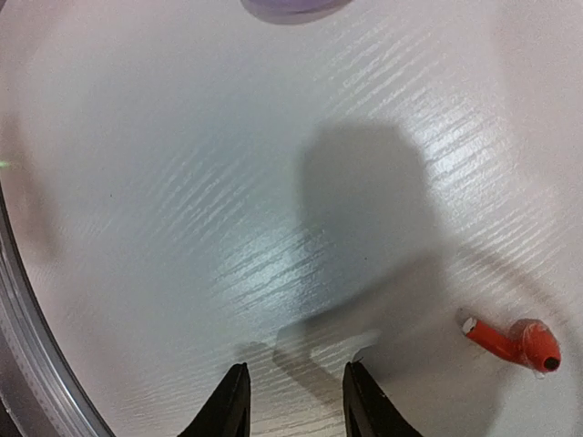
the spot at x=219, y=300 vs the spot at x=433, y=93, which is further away The spot at x=219, y=300
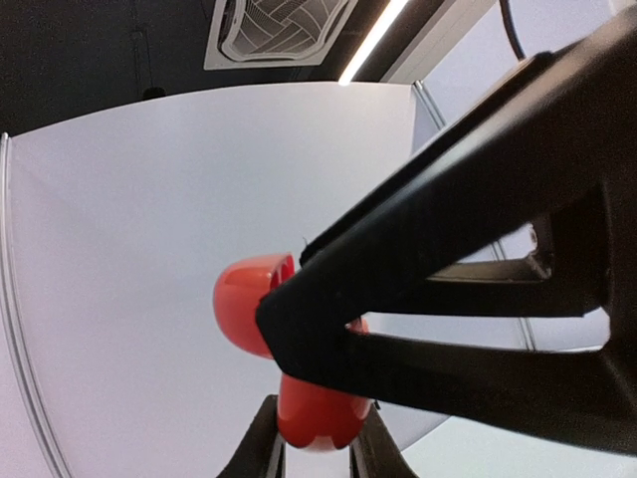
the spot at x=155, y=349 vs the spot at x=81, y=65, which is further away The spot at x=81, y=65
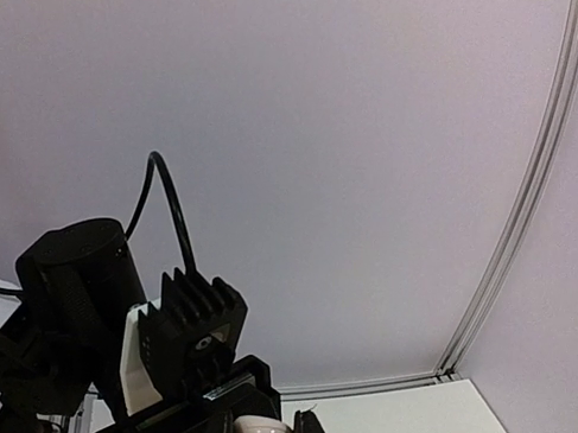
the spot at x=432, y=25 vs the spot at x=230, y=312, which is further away The spot at x=432, y=25
